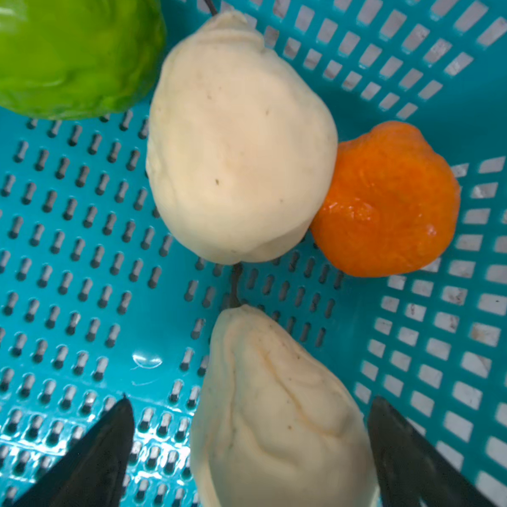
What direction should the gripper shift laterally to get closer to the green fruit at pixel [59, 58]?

left

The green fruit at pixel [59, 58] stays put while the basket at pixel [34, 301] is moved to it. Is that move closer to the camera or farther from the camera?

closer

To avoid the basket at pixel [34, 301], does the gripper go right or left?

right

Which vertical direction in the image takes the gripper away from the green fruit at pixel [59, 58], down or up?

down

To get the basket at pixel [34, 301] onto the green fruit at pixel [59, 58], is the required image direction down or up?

up

